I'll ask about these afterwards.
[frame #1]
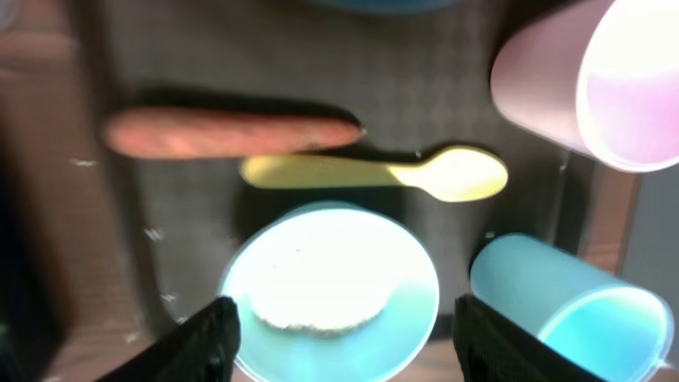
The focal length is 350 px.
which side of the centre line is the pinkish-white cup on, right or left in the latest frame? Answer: right
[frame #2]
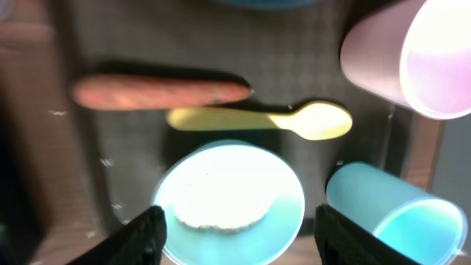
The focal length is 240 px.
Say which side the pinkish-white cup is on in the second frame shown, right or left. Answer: right
